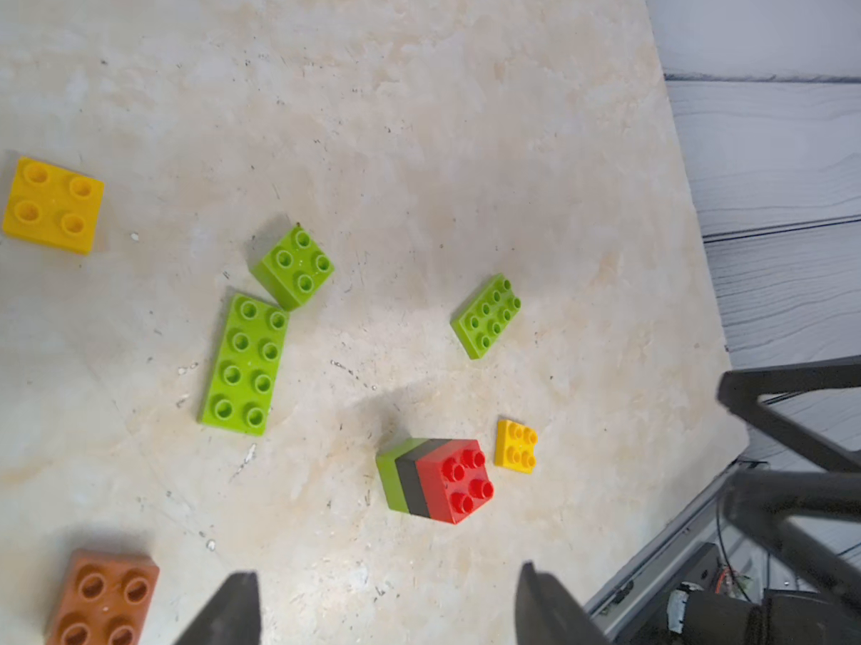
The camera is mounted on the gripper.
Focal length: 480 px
> If someone behind the camera can't find the small lime green lego brick located at (292,271), should I say check to the left or right of the brown-orange square plastic brick located at (111,583)?
right
> Suppose the long lime green brick located at (491,313) and the small lime green lego brick located at (292,271) switched positions. On which side of the long lime green brick located at (491,313) would the small lime green lego brick located at (292,271) then be, left or right?
right
> If the arm picks up the long lime green brick located at (491,313) and sets it down on the yellow brick located at (54,197), is its sideways motion in the image leftward?
yes
> In a 180-degree rotated copy of this photo, is the gripper to the left of the yellow brick located at (54,197)?
yes
> If the camera moved only as far as the long lime green brick located at (491,313) is away, would it still fall short of the yellow brick located at (54,197)?
no
